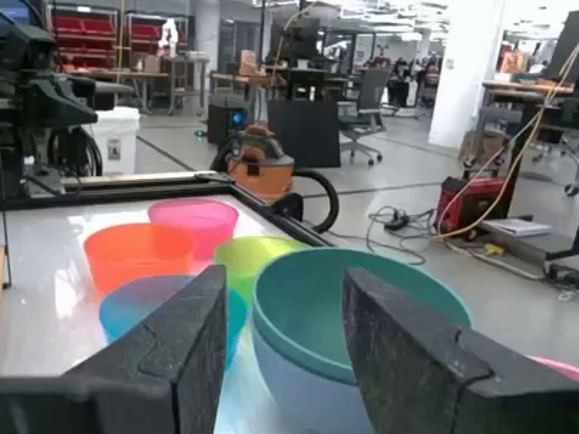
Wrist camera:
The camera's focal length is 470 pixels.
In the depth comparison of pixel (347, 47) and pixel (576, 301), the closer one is pixel (576, 301).
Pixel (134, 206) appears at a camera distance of 0.74 metres.
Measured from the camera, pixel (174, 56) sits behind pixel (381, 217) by 1.43 metres.
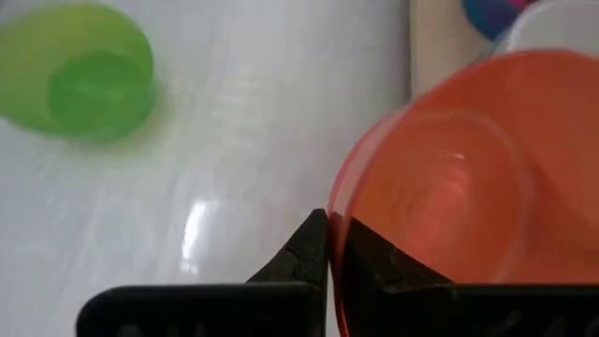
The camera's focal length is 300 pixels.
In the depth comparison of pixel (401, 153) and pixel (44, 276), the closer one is pixel (401, 153).
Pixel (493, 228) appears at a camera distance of 0.14 metres.
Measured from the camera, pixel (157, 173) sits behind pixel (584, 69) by 0.15 metres.
